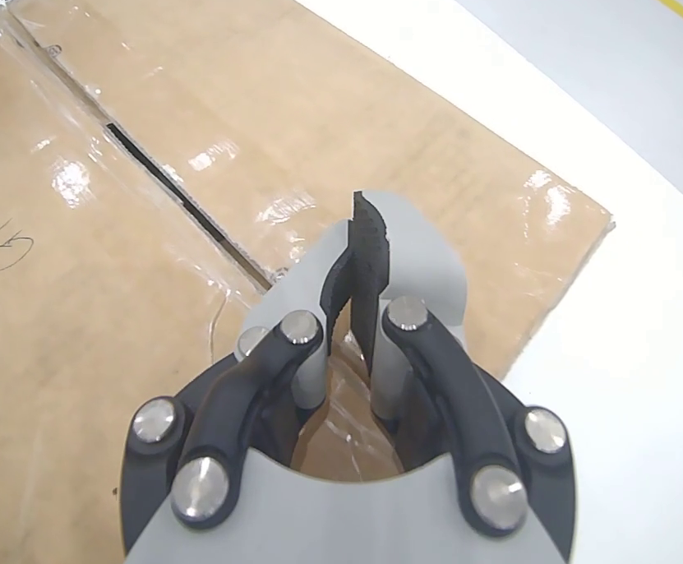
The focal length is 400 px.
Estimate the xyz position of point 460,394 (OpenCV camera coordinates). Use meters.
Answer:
(0.021, 0.020, 0.073)

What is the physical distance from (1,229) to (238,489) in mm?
149

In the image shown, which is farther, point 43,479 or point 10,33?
point 10,33

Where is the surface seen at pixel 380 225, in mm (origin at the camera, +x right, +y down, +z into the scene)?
(10, -15, 106)

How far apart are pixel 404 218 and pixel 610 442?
281mm

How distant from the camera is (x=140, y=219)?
14.9 centimetres

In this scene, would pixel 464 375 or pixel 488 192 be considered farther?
pixel 488 192

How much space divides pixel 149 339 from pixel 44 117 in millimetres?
115

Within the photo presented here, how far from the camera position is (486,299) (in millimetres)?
139

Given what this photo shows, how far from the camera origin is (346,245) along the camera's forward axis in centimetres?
11.3

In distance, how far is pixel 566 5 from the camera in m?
1.403

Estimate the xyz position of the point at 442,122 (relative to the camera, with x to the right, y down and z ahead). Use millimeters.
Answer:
(45, -72, 171)

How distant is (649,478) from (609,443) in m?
0.035

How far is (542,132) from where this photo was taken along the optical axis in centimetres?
38.1

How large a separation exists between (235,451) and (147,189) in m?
0.122

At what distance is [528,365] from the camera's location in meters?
0.299

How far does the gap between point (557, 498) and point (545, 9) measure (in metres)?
1.905

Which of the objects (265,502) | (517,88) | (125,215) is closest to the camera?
(265,502)

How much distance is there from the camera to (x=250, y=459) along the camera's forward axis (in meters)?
0.068

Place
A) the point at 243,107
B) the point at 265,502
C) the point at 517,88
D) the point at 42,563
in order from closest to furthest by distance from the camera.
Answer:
the point at 265,502, the point at 42,563, the point at 243,107, the point at 517,88

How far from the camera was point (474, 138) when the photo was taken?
0.551ft

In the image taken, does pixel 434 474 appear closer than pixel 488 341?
Yes

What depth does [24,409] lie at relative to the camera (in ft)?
0.419
